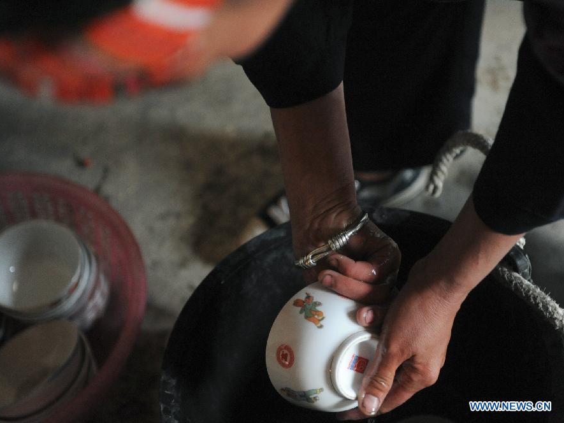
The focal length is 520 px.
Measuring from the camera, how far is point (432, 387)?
725mm

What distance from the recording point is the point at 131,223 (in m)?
1.19

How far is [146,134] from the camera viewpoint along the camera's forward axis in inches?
52.3

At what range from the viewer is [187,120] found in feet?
4.43

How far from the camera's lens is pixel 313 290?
0.63m

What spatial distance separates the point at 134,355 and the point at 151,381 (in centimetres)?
6

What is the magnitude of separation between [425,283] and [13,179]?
2.70 feet

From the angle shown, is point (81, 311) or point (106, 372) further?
point (81, 311)

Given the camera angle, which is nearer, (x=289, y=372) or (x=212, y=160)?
(x=289, y=372)

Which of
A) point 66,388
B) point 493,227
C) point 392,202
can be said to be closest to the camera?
point 493,227

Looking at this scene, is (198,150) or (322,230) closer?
(322,230)

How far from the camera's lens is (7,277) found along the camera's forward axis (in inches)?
38.0

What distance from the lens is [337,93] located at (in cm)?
63

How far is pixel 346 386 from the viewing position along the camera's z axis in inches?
22.5

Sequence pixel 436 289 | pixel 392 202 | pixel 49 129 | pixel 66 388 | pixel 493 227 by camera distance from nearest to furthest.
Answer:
pixel 493 227 → pixel 436 289 → pixel 66 388 → pixel 392 202 → pixel 49 129

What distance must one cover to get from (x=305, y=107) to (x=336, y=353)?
0.93ft

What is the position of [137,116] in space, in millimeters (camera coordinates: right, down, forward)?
(-380, -250, 1369)

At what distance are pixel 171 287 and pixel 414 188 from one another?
22.3 inches

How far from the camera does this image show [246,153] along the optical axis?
49.9 inches

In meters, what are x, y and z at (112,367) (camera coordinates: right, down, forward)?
(-0.26, 0.24, 0.80)

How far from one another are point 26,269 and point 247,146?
0.56m

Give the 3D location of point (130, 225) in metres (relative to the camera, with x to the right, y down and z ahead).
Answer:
(-0.34, 0.03, 1.18)

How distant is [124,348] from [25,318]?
213 mm
